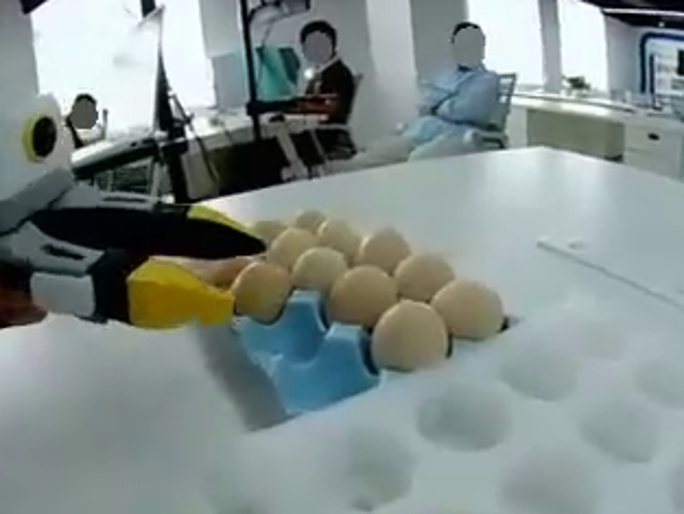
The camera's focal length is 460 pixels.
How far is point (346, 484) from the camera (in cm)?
16.6
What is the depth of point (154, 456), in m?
0.228
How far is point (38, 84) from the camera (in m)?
3.531
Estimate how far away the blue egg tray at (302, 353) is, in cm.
25.7
